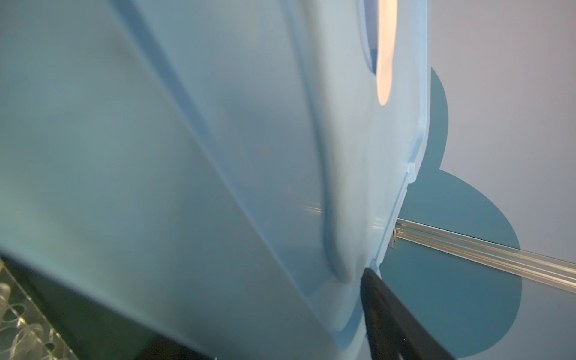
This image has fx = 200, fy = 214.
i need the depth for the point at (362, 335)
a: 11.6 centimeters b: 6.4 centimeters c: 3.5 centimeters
a

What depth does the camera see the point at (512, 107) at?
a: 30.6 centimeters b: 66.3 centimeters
a

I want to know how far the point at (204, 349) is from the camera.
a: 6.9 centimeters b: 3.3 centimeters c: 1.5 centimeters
a

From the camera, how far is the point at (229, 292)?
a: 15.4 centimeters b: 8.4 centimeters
b

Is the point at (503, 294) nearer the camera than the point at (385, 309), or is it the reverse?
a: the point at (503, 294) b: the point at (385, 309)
b

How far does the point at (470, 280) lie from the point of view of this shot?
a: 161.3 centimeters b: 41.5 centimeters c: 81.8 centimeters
b

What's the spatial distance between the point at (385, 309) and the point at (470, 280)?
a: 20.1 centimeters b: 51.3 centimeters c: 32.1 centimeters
b

